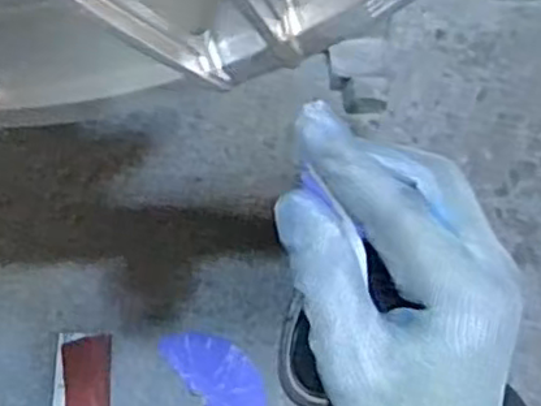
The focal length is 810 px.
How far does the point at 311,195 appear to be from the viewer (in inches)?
13.15

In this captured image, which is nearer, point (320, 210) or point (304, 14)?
point (320, 210)

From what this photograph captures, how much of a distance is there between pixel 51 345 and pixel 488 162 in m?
0.55

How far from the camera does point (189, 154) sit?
0.94 meters

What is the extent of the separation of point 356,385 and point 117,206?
62.6 cm

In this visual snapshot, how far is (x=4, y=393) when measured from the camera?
0.82 m

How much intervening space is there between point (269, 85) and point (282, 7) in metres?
0.55

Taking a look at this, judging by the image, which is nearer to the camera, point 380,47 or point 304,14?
point 304,14

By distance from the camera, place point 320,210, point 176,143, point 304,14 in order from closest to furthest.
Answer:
point 320,210 → point 304,14 → point 176,143

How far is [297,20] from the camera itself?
17.34 inches

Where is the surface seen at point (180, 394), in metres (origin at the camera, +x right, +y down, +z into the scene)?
(-0.097, 0.206, 0.858)

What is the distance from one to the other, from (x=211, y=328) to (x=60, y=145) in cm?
27.6

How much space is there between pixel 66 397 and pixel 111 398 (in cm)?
4.7

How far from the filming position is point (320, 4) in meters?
0.43

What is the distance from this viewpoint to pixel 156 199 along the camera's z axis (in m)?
0.92

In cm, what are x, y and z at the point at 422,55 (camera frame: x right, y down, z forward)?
(18.2, -17.9, 103.4)

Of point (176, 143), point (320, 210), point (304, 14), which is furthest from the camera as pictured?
point (176, 143)

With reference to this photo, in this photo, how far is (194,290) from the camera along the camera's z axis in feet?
2.94

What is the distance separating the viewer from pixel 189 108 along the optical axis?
3.116ft

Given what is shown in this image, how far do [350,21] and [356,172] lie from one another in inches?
26.85

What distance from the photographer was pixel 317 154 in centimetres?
32.2

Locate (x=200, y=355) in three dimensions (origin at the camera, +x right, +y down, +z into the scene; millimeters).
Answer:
(-76, 165, 868)
